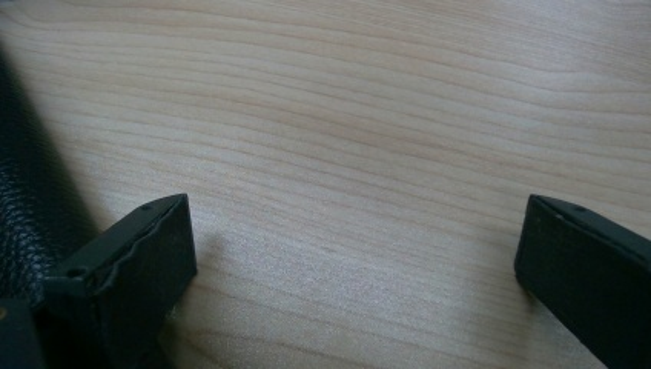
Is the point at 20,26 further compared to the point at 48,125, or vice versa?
the point at 20,26

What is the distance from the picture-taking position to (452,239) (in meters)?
0.10

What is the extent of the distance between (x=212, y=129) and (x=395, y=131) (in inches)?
2.50

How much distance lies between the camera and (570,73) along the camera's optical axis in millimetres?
127

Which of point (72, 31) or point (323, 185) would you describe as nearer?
point (323, 185)

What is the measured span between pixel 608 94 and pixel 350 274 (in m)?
0.12

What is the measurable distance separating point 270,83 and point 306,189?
4.7cm

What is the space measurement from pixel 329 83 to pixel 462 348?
0.10m

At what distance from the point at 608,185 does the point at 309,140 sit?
9.7cm

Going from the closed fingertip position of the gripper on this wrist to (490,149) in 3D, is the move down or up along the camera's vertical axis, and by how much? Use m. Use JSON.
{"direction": "up", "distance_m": 0.018}

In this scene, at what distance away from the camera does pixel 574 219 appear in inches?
2.66

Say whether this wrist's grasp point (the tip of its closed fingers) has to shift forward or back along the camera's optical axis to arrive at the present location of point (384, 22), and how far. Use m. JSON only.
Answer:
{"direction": "forward", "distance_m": 0.029}

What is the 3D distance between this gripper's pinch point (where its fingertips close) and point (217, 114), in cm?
5.7

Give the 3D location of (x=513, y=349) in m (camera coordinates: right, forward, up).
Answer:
(0.048, 0.085, -0.042)

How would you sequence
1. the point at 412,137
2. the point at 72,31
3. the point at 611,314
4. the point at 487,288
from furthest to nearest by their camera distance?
the point at 72,31 → the point at 412,137 → the point at 487,288 → the point at 611,314

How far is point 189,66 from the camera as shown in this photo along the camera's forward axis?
130 millimetres

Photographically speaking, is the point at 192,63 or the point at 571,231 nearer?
the point at 571,231

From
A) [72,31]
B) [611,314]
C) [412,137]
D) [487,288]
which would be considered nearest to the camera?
[611,314]

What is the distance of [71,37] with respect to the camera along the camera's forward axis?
13.9cm

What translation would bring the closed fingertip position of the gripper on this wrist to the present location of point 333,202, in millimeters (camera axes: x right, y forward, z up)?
(-6, -9, 1)

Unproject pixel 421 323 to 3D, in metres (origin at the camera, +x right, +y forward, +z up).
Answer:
(0.025, 0.088, -0.037)

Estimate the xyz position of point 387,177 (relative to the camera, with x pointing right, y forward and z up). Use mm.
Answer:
(20, 107, 2)

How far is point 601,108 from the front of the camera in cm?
11.9

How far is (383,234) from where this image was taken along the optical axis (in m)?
0.10

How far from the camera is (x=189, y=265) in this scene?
86 mm

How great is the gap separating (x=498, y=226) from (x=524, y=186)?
0.057 ft

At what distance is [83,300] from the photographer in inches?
2.00
